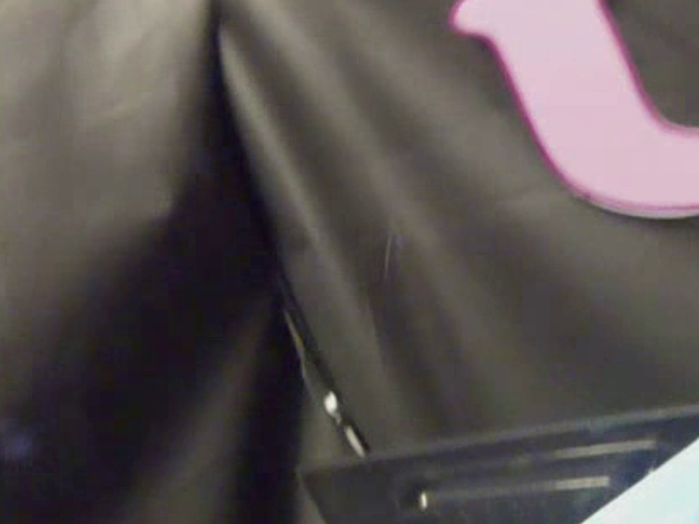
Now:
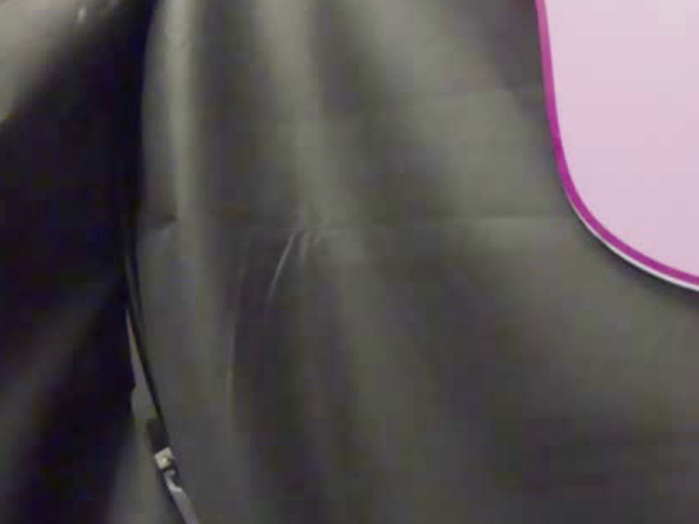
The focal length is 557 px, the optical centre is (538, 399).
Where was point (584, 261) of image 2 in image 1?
[580, 214]
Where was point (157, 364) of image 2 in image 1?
[318, 341]
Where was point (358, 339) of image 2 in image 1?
[454, 291]
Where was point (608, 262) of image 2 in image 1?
[595, 212]
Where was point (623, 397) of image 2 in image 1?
[631, 294]
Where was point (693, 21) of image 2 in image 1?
[599, 33]
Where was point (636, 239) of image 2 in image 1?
[608, 192]
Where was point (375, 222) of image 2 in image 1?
[443, 216]
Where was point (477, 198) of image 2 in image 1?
[502, 188]
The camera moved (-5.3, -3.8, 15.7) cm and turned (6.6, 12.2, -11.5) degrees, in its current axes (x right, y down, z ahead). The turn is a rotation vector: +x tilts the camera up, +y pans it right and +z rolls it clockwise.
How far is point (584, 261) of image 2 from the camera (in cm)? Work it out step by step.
Same point in image 1: (580, 214)
Lens distortion: too large to triangulate
Depth by eye: about 28.1 cm
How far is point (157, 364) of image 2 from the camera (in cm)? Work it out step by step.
Same point in image 1: (318, 341)
Lens distortion: too large to triangulate
Depth by eye: about 30.2 cm
